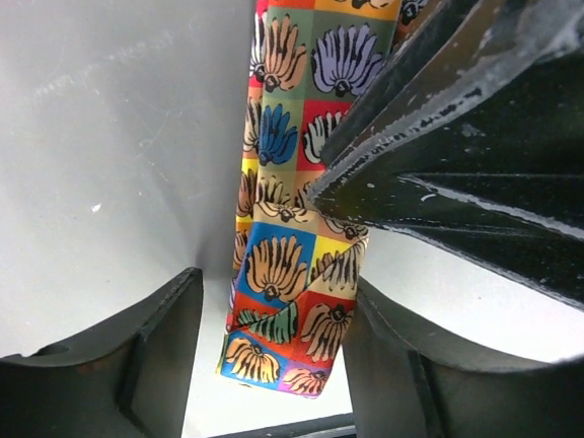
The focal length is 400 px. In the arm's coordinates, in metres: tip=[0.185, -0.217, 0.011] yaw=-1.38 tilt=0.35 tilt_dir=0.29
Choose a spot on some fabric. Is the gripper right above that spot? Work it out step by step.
Fabric: pixel (323, 34)
Where the gripper would land: (267, 271)
Offset right in the picture ≈ 0.016 m
Offset up in the picture ≈ 0.082 m
Picture right, in the arm's axes = (cos(yaw), sin(yaw)) = (cos(-1.38), sin(-1.38)) = (0.190, -0.982)
Picture up, in the arm's axes = (-sin(yaw), cos(yaw)) = (0.982, 0.190)
Move = offset right × picture right + offset up × picture up = 0.016 × (0.190, -0.982) + 0.082 × (0.982, 0.190) = (0.084, 0.000) m
Goal = tip + move = (0.185, -0.217) + (0.084, 0.000) = (0.269, -0.217) m
Distance to move = √(0.084² + 0.000²) = 0.084 m
Lined up (within 0.02 m)? 0.084 ≥ 0.02, so no
